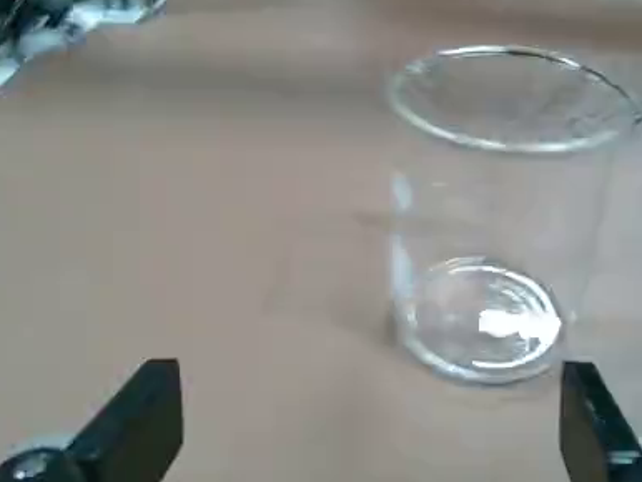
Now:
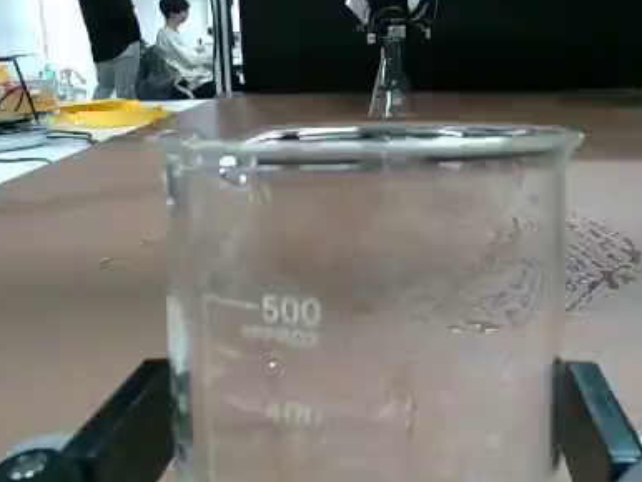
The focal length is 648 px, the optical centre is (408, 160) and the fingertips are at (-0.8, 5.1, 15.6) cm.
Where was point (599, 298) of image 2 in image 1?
[640, 131]
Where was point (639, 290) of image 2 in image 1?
out of view
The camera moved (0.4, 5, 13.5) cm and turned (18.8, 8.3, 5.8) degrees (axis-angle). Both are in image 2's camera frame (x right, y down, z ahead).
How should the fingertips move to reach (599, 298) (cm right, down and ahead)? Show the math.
In image 1: (640, 131)
Lens distortion: small
Corrected for the turn = (640, 131) rotated by (-18.8, -8.3, -5.8) degrees = (551, 326)
Disparity in x = 551 - 599 = -48 px
Pixels from centre = 551 - 408 = 143 px
Depth = (focal length · move right - pixels from centre · move ahead) / disparity = (648 · 0.4 - 143 · 13.5) / (-48) = (259.2 - 1930.5) / (-48) = -1671.3 / (-48) = 34.8 cm
Right of the camera = (x - centre x) · depth / focal length = (599 - 408) · 34.8 / 648 = 10.3 cm
Down from the camera = (y - centre y) · depth / focal length = (298 - 160) · 34.8 / 648 = 7.4 cm
Offset = (right, down, depth) - fingertips = (10.3, 7.4, 34.8) - (-0.8, 5.1, 15.6) = (11.1, 2.3, 19.2) cm
Between the fingers? no
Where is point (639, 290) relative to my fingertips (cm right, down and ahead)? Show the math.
In image 1: out of view, so can't triangulate
Depth ≈ 36.7 cm
Right of the camera = (x - centre x) · depth / focal length = (639 - 408) · 36.7 / 648 = 13.1 cm
Down from the camera = (y - centre y) · depth / focal length = (290 - 160) · 36.7 / 648 = 7.4 cm
Offset = (right, down, depth) - fingertips = (13.1, 7.4, 36.7) - (-0.8, 5.1, 15.6) = (13.9, 2.3, 21.1) cm
Between the fingers? no
